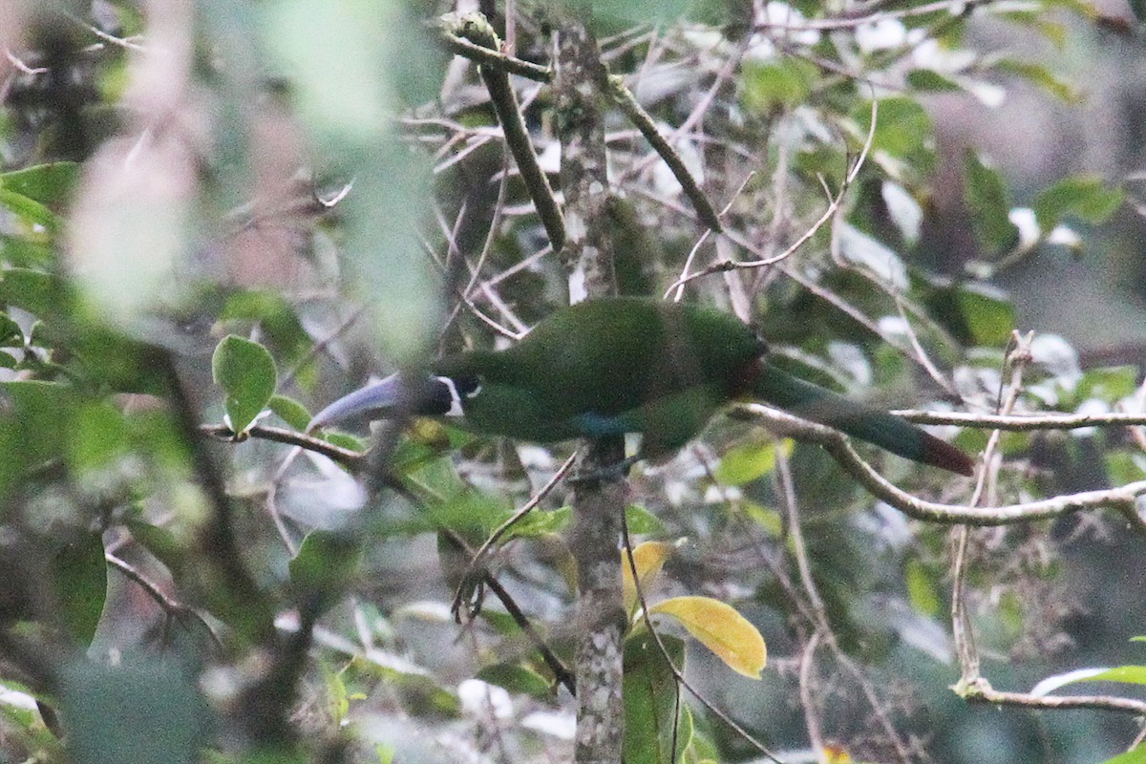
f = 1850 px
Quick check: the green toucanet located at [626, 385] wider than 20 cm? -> No
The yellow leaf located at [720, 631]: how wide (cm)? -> 2.5 cm
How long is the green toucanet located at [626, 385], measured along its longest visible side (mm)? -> 374 mm
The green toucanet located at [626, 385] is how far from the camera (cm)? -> 107.0 cm
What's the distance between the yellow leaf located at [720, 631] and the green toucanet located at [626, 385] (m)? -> 0.180 m
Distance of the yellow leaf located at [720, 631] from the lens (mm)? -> 950 mm
